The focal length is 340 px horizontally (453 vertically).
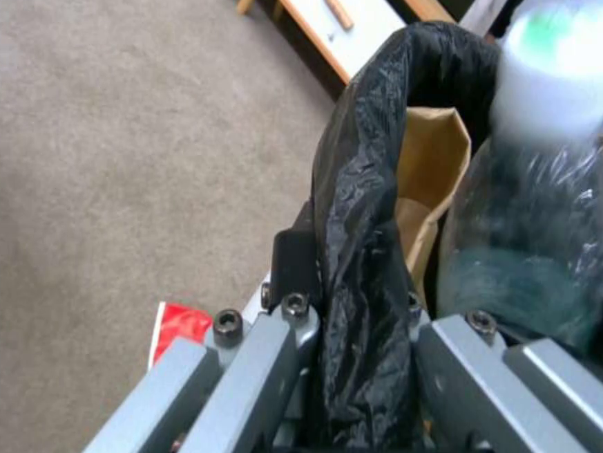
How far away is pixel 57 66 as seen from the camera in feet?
2.151

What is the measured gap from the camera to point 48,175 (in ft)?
1.792

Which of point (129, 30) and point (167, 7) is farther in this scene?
point (167, 7)

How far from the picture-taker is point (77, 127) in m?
0.616

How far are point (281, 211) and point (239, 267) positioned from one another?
0.611 feet

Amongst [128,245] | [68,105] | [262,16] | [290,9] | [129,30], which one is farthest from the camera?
[262,16]

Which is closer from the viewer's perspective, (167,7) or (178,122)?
(178,122)

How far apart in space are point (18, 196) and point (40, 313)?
0.508ft

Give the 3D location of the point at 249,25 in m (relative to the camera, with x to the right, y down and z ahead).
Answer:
(-0.185, -0.530, 1.179)

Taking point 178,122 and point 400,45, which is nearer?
point 400,45

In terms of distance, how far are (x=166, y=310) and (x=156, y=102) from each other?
15.87 inches

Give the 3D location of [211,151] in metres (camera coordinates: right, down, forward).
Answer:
(-0.209, -0.132, 0.784)

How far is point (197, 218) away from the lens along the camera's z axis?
2.199 ft

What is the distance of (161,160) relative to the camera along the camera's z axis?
0.690 metres

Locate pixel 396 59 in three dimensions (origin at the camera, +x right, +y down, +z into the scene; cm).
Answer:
(3.5, -4.6, 12.3)

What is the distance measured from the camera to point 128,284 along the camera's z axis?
1.757 ft

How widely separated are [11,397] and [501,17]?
3.482 metres

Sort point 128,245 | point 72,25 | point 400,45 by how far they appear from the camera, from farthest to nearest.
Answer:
point 72,25 → point 128,245 → point 400,45

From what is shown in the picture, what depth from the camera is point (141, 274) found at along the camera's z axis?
0.556 meters

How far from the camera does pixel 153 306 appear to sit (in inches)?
21.32

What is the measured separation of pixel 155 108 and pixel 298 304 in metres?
0.765

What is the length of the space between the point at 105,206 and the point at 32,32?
343mm

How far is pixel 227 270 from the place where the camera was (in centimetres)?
65.3
